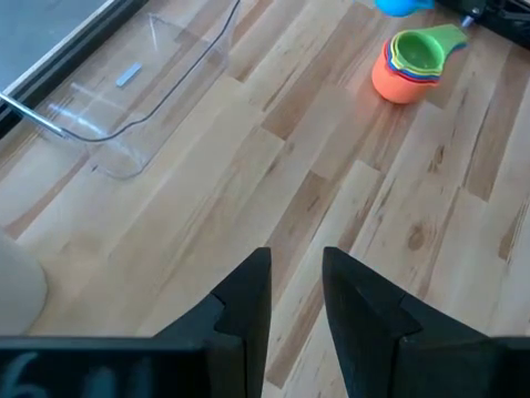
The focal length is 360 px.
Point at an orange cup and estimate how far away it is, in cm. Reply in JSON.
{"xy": [395, 88], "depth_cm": 47.0}
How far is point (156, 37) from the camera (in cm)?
48.7
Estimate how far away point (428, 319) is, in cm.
6.4
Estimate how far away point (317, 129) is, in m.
0.471
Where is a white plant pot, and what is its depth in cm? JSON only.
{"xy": [6, 303], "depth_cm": 26.9}
